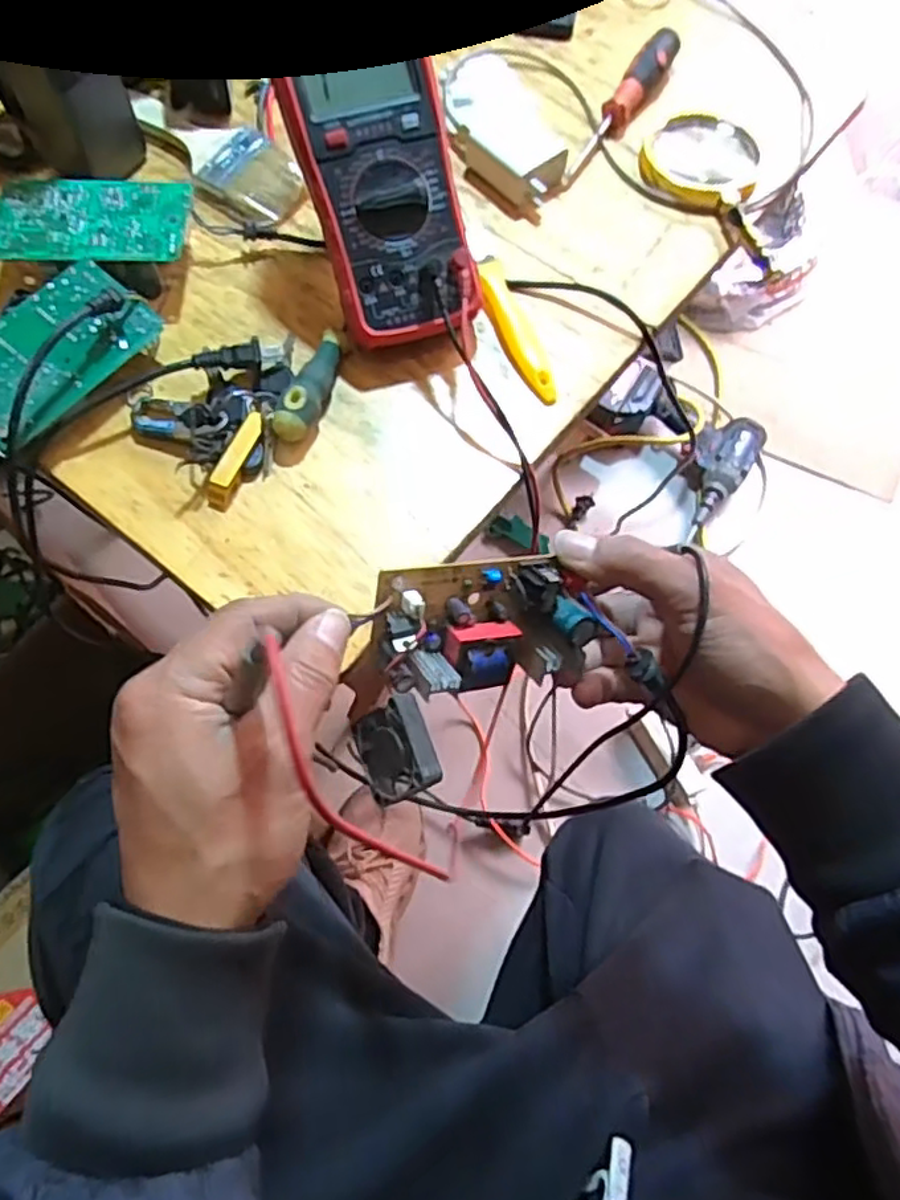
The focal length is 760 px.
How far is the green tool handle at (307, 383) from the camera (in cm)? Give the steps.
Opposite edges: (340, 341), (280, 442)
Real span across the line of sight ≈ 7.3 cm
Span in pixels = √((340 − 280)² + (442 − 341)²) = 117 px
Distance = focal length × real span ÷ span in pixels = 760 × 7.3 ÷ 117 = 47.4 cm
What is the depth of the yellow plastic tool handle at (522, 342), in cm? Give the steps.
Opposite edges: (480, 262), (550, 406)
Real span across the line of sight ≈ 10.5 cm
Span in pixels = √((550 − 480)² + (406 − 262)²) = 160 px
Distance = focal length × real span ÷ span in pixels = 760 × 10.5 ÷ 160 = 49.9 cm
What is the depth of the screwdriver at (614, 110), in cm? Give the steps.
Opposite edges: (670, 28), (566, 190)
Real span across the line of sight ≈ 14.6 cm
Span in pixels = √((670 − 566)² + (190 − 28)²) = 193 px
Distance = focal length × real span ÷ span in pixels = 760 × 14.6 ÷ 193 = 57.5 cm
